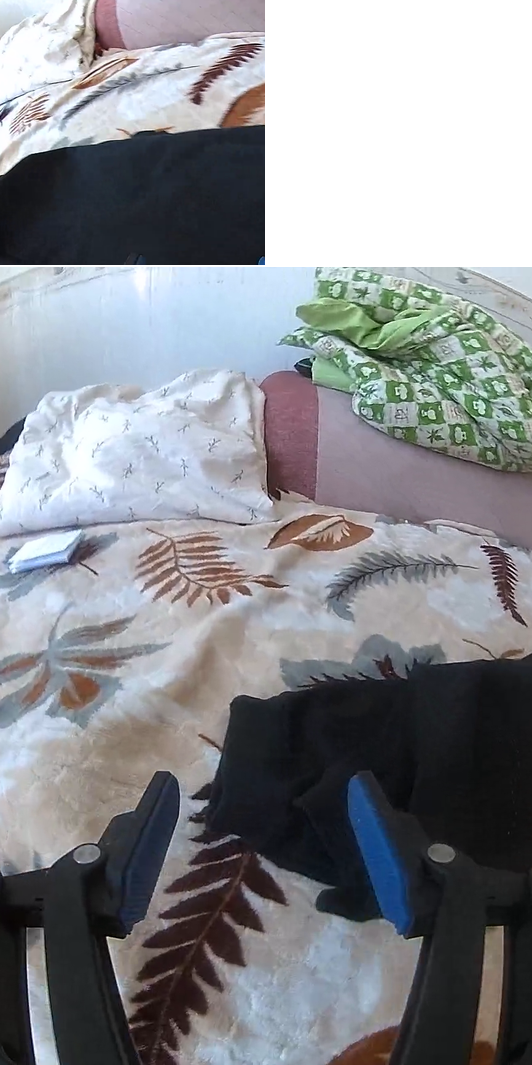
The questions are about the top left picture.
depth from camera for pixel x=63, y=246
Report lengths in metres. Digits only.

0.220

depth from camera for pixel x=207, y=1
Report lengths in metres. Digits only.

0.477

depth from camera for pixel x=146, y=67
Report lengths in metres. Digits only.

0.481

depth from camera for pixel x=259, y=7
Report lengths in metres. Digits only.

0.435

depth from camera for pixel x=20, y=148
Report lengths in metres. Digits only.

0.435

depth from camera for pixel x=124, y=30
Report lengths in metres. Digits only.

0.592

